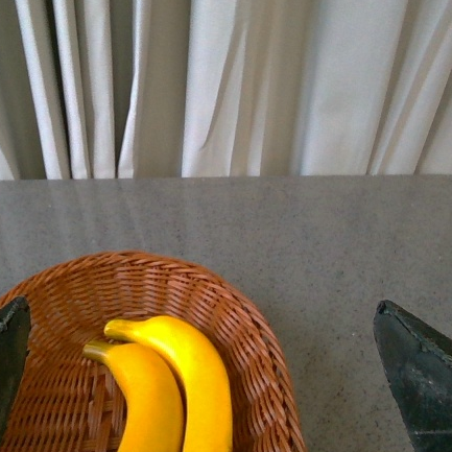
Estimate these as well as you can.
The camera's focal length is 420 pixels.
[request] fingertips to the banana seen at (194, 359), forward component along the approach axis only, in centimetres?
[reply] Still 13.5 centimetres.
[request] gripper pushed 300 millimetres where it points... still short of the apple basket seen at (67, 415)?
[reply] nope
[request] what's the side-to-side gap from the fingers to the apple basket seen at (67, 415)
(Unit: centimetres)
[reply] That's 8.4 centimetres left.
